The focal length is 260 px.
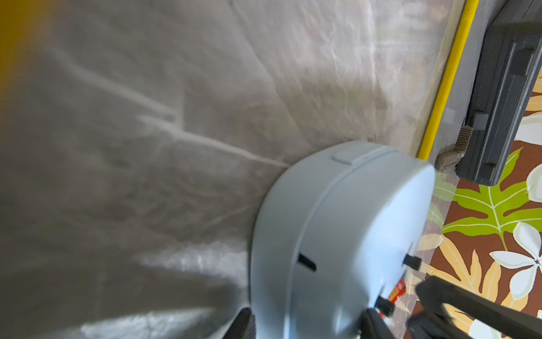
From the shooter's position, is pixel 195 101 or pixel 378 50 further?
pixel 378 50

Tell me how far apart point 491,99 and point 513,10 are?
0.10 metres

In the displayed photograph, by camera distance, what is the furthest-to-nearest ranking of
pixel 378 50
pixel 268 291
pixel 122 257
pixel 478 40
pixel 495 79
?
pixel 495 79 > pixel 478 40 > pixel 378 50 > pixel 268 291 > pixel 122 257

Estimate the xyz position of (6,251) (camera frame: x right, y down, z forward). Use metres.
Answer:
(-0.046, 0.014, 0.052)

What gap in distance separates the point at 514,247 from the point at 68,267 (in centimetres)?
69.8

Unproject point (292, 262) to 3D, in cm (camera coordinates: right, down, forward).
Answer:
(0.7, 2.7, 7.8)

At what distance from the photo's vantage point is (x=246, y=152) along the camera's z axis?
0.08 m

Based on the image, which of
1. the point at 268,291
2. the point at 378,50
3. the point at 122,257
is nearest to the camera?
the point at 122,257

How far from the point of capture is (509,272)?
469mm

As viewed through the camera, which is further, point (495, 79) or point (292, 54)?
point (495, 79)

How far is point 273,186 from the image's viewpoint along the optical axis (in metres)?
0.09

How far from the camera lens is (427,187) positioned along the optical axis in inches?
4.11

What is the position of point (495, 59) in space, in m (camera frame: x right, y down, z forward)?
(0.279, -0.128, 0.288)

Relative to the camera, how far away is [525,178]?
1.546 ft

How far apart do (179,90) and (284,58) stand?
0.04m

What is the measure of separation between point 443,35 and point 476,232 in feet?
1.71

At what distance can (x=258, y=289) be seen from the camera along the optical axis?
0.09m

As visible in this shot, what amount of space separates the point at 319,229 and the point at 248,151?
0.104ft

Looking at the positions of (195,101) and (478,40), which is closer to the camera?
(195,101)

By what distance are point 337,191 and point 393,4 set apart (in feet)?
0.32

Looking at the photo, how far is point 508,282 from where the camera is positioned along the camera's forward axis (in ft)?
1.53

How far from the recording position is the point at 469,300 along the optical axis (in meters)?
0.12

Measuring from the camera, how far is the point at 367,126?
13.6cm
